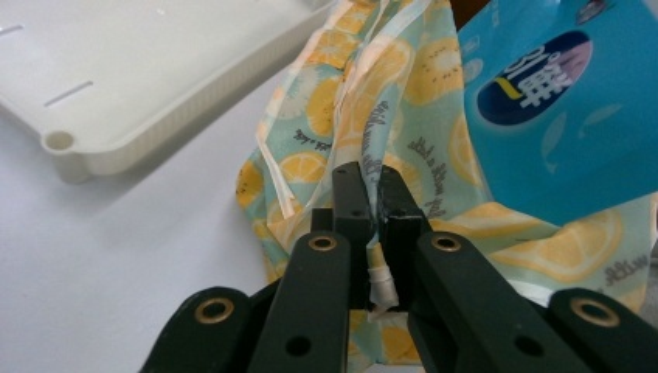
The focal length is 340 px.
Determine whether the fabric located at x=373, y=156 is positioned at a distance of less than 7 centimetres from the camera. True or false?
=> False.
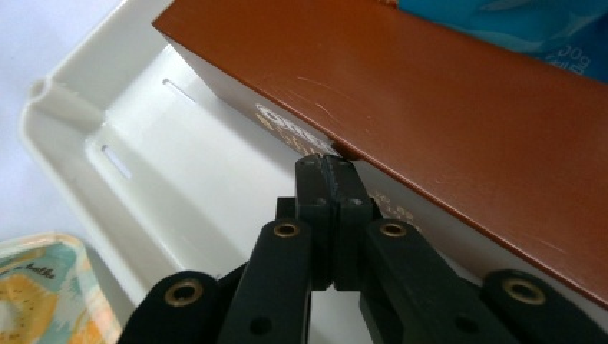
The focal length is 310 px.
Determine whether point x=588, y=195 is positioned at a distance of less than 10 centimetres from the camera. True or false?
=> True.
